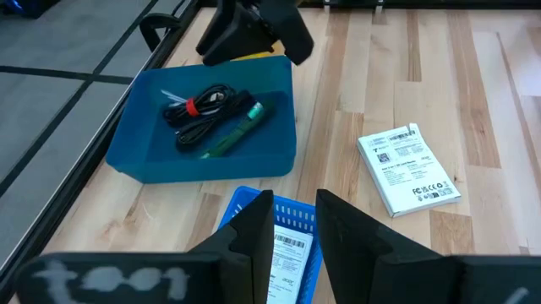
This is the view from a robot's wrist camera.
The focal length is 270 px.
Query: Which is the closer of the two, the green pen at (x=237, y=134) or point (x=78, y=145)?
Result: green pen at (x=237, y=134)
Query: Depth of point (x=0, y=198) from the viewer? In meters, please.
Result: 1.510
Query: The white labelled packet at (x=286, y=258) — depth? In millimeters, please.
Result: 288
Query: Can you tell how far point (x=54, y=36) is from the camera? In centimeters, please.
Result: 245.8
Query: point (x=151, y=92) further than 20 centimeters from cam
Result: yes
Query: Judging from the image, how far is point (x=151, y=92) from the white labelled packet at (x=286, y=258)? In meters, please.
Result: 0.358
